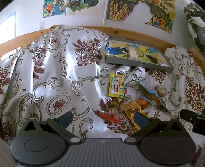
[request] How far into the scene is the snacks at (130, 108), counting from the camera?
Options: 0.413 meters | 0.284 meters
[reply] 0.284 meters
[request] Estimate depth: the grey tray at (139, 64).
Options: 0.654 meters | 0.234 meters | 0.391 meters | 0.140 meters
[reply] 0.391 meters
[request] Check whether the distance from the camera to the patterned cloth at (57, 64) is below 0.42 meters.
Options: No | Yes
[reply] Yes
[request] Is the camera closer to the surface at (98, 58) than to the surface at (130, 28)?
Options: No | Yes
[reply] Yes
